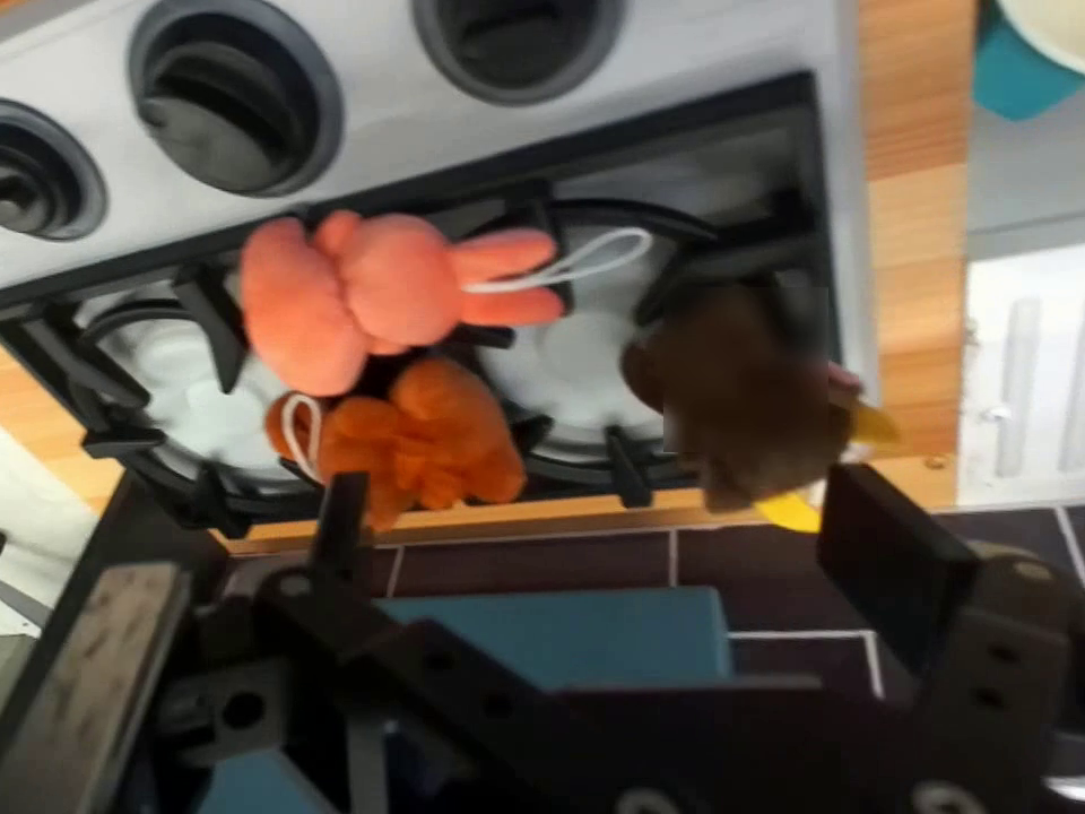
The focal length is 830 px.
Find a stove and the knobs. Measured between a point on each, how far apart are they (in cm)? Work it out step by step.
Stove: pixel (375, 113), depth: about 21.5 cm
Knobs: pixel (225, 106), depth: about 20.4 cm
Offset in the image plane: about 3.6 cm
Depth offset = 21.5 - 20.4 = 1.1 cm
Distance = sqrt(offset in the image plane^2 + depth offset^2) = sqrt(3.6^2 + 1.1^2) = 3.8 cm
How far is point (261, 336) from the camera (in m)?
0.216
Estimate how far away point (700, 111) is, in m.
0.196
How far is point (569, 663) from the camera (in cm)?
30.3
